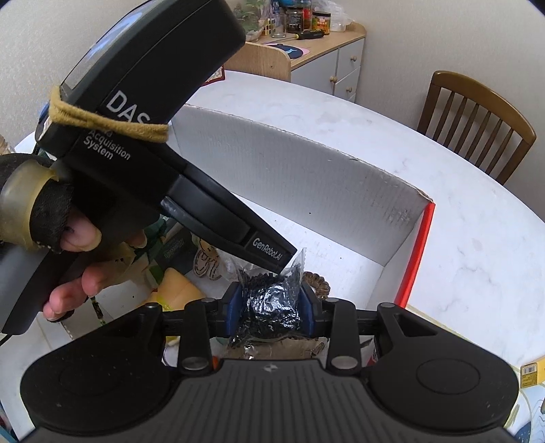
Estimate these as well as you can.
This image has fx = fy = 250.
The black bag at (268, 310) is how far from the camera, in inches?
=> 4.8 in
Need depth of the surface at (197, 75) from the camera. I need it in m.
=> 0.068 m
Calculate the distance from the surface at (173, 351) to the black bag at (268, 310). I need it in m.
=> 0.132 m
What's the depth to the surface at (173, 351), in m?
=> 0.195 m
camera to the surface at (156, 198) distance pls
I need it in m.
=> 0.083 m
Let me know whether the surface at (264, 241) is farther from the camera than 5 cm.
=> yep
